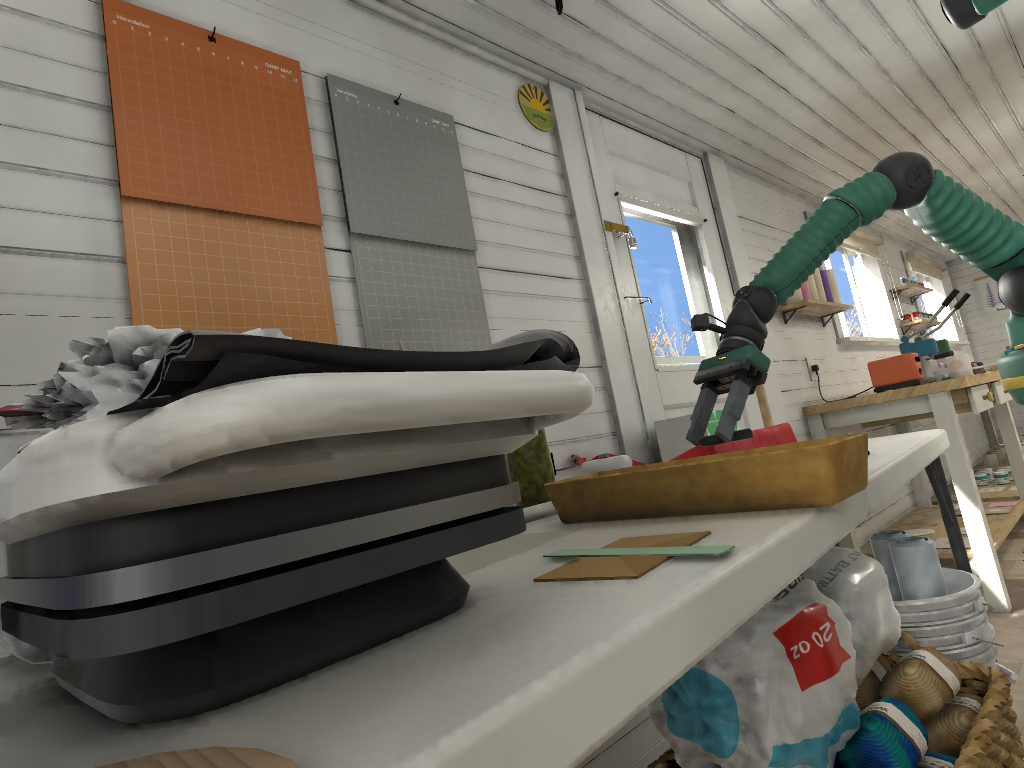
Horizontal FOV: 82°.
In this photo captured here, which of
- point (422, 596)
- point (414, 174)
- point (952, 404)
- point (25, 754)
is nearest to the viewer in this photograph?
point (25, 754)

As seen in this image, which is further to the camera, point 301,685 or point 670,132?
point 670,132

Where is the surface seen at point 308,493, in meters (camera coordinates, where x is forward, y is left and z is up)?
(0.336, 0.117, -0.063)

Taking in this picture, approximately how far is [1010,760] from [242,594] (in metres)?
1.20

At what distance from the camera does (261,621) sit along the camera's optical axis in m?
0.35

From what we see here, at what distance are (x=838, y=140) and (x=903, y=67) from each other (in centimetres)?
47.0

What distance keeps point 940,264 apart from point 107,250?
6.07 metres

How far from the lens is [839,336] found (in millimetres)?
3104

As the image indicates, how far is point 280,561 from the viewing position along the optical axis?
31.2 centimetres

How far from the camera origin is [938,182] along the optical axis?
94.0 cm

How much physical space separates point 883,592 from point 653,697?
0.97 metres

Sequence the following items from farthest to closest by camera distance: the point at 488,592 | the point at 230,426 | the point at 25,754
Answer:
1. the point at 488,592
2. the point at 25,754
3. the point at 230,426

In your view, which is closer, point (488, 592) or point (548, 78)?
point (488, 592)

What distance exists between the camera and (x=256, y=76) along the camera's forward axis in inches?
45.63

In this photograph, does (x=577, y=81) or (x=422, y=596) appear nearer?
(x=422, y=596)

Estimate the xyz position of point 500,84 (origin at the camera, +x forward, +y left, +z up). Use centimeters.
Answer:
(169.5, 3.3, 86.8)

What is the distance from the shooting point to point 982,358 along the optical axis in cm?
547.0

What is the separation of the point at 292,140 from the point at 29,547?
1.02 m

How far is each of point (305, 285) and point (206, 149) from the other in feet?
0.95

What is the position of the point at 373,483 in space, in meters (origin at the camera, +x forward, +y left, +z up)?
(0.367, 0.087, -0.062)

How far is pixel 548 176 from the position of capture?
175.0 cm

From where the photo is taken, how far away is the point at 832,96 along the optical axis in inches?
90.76

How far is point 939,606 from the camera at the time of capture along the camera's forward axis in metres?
1.17
